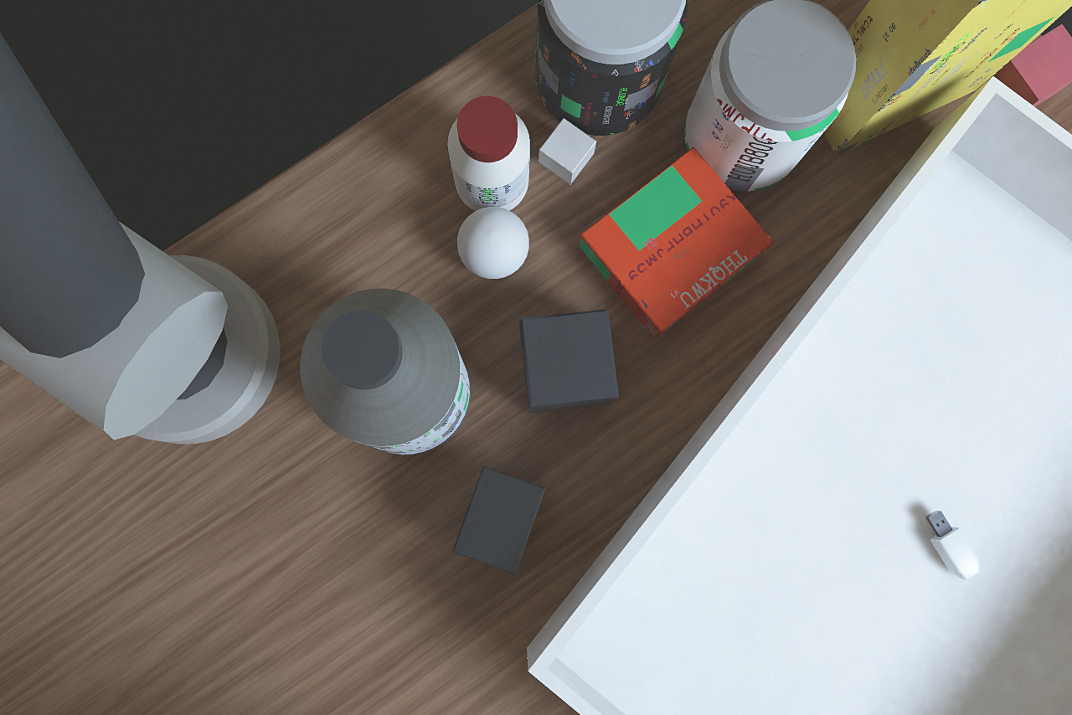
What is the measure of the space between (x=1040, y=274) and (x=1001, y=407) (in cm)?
8.1

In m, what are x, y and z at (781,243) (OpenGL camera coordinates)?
(0.141, 0.066, -0.592)

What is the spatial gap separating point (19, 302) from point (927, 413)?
459 mm

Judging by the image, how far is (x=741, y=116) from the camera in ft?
1.657

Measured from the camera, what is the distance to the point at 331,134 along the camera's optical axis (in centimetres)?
127.5

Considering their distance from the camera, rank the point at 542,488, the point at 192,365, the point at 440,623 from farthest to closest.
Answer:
the point at 440,623
the point at 542,488
the point at 192,365

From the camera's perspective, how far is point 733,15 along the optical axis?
0.610 meters

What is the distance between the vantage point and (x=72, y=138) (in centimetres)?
126.9

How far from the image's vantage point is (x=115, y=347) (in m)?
0.402

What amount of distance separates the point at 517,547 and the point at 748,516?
0.446 feet

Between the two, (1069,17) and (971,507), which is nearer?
(971,507)

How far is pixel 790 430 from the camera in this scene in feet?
1.887

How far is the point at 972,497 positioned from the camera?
1.876 ft

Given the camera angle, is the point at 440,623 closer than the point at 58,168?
No

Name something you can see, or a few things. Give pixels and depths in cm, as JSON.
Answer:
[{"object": "bottle", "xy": [489, 154], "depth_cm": 50.6}, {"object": "cube", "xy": [567, 151], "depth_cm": 57.4}]

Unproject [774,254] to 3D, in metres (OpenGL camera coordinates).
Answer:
(0.137, 0.059, -0.591)

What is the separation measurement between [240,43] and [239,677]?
0.950 meters

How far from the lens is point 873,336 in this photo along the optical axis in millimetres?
583
